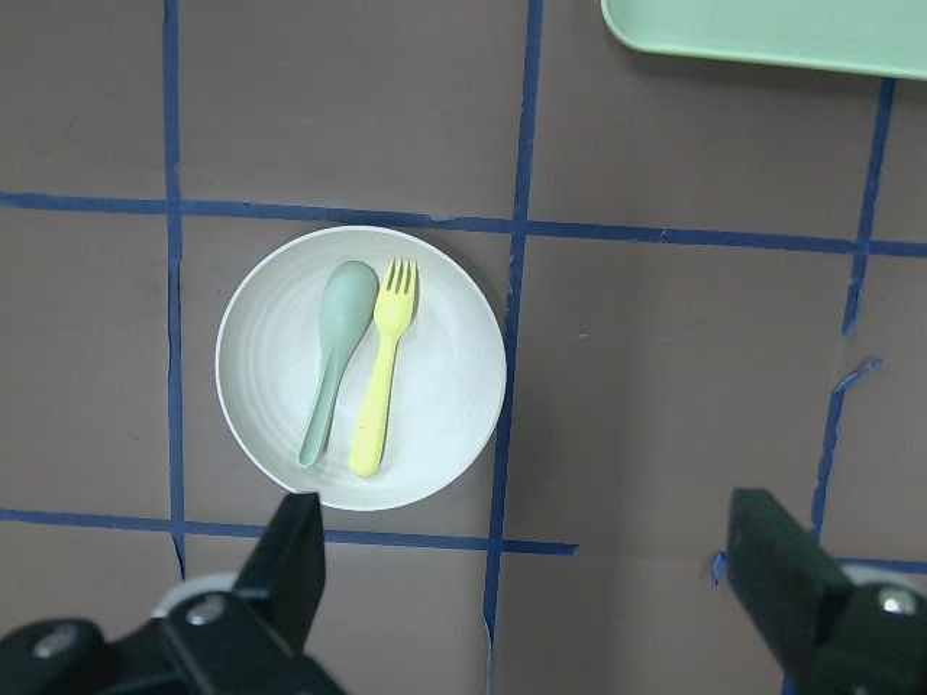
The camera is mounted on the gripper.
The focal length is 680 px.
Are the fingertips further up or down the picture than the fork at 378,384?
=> Down
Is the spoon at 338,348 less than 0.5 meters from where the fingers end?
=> Yes
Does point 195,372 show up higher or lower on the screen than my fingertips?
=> Higher
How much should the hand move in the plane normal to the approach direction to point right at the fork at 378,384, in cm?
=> 8.7 centimeters left, 5.4 centimeters down
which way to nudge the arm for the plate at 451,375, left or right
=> Left
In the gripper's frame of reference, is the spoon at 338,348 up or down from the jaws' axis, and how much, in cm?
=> 2.8 centimeters down
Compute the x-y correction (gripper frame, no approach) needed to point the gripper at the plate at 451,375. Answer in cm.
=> 3.6 centimeters left, 5.1 centimeters down
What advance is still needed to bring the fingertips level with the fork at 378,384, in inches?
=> 12.3 inches
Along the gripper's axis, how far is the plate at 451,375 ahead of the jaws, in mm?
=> 323 millimeters
